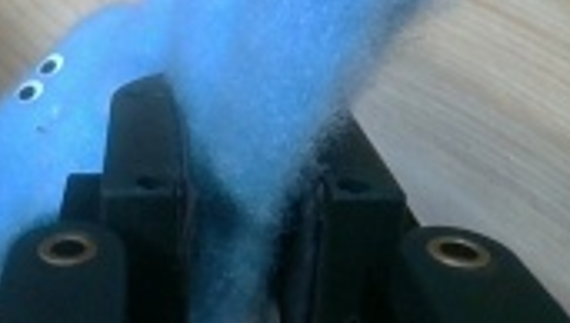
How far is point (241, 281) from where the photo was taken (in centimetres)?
9.0

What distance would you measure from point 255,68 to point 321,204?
0.019 meters

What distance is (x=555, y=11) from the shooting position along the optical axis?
216mm

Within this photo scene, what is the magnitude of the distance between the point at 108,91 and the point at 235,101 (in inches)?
1.20

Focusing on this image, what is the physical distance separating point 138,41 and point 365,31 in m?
0.041

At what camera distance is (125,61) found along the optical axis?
0.368ft

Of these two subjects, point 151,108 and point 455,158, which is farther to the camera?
point 455,158

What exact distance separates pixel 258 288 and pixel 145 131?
0.078 feet

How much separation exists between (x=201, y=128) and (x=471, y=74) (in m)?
0.132

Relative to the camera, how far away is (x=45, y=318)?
59 millimetres

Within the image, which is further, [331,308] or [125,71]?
[125,71]

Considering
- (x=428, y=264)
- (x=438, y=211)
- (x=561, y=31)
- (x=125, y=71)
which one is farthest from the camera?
(x=561, y=31)

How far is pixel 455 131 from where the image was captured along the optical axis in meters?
0.201

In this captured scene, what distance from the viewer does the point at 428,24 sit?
0.707 ft

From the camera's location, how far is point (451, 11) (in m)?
0.218

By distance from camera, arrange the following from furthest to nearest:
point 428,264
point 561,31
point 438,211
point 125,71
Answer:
1. point 561,31
2. point 438,211
3. point 125,71
4. point 428,264

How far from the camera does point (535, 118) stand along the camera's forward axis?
0.201 metres

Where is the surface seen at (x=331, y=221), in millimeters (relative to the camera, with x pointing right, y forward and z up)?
(4, 78, -6)

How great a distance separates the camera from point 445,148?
19.9 cm

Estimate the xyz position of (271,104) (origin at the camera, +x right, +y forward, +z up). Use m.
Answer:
(-0.002, 0.087, 0.007)

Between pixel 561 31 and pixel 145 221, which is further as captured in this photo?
pixel 561 31

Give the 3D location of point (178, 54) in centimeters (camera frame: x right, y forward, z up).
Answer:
(-1.5, 9.7, 1.5)

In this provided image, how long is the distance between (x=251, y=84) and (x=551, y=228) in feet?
0.404
